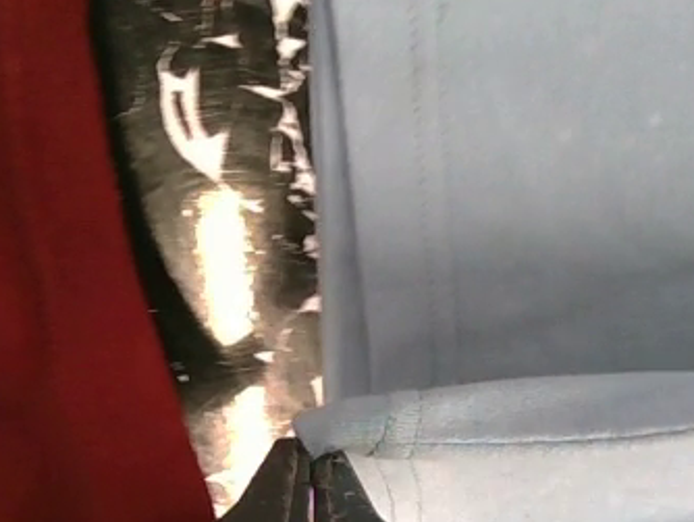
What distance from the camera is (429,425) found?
16.8 cm

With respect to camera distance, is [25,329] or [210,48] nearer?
[25,329]

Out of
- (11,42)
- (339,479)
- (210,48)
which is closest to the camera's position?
(339,479)

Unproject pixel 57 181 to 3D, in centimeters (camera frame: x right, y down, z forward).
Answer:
(-6.0, -1.6, 16.9)

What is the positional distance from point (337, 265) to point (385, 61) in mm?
47

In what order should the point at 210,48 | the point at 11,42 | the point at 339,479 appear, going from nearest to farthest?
the point at 339,479 → the point at 11,42 → the point at 210,48

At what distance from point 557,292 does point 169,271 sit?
0.094 meters

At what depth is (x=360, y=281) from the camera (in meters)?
0.195

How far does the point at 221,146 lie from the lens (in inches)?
7.49

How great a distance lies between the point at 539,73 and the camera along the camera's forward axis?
0.184 metres

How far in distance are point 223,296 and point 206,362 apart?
1.8cm

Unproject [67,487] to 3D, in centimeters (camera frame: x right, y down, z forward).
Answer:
(-5.9, 4.8, 16.5)

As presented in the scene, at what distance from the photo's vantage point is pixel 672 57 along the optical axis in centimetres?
18.4

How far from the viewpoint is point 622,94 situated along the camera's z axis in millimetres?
186

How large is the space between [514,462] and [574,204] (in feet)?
0.199

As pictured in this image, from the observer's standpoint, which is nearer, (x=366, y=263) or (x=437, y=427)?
(x=437, y=427)

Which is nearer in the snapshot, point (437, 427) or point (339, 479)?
point (339, 479)

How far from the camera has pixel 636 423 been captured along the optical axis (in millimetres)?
181

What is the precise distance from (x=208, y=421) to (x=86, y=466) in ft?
0.147

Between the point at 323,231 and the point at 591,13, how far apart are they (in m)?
0.075

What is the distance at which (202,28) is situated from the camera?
0.183m

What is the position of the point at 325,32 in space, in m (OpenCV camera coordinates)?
(-0.005, -0.049, 0.183)

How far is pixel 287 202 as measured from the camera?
0.636 feet
